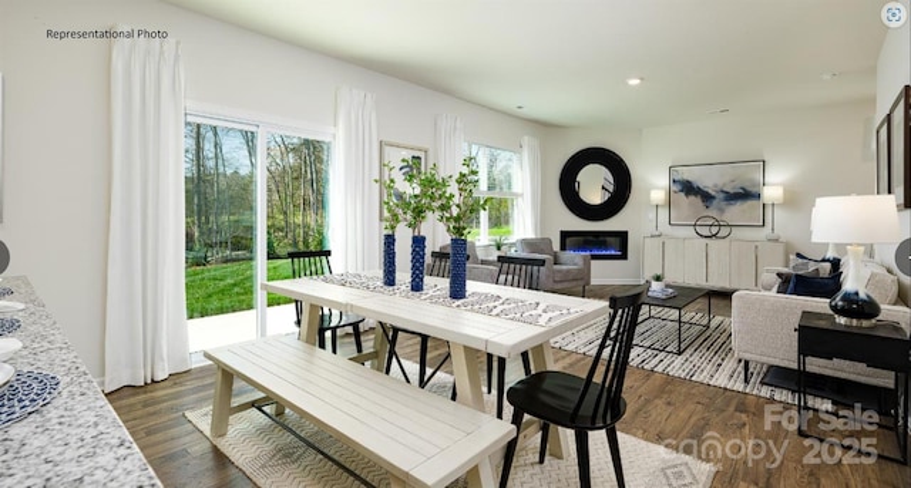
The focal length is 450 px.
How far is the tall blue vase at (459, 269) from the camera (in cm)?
235.4
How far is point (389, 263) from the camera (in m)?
2.76
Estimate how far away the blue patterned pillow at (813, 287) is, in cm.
329.7
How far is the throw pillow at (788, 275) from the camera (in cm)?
398.0
